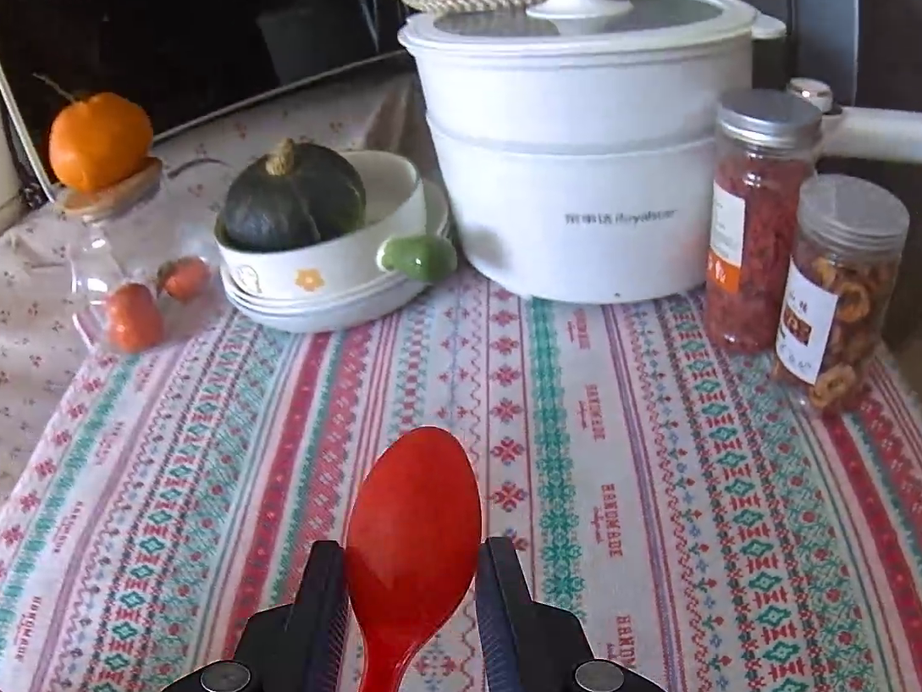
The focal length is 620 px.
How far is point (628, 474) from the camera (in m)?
0.301
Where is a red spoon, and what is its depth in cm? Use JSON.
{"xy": [412, 538], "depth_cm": 11.5}
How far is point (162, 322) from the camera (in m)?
0.471
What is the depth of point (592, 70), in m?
0.280
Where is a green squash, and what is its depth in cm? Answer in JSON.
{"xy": [295, 198], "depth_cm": 39.4}
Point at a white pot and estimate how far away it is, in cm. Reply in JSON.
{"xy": [572, 229], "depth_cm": 35.0}
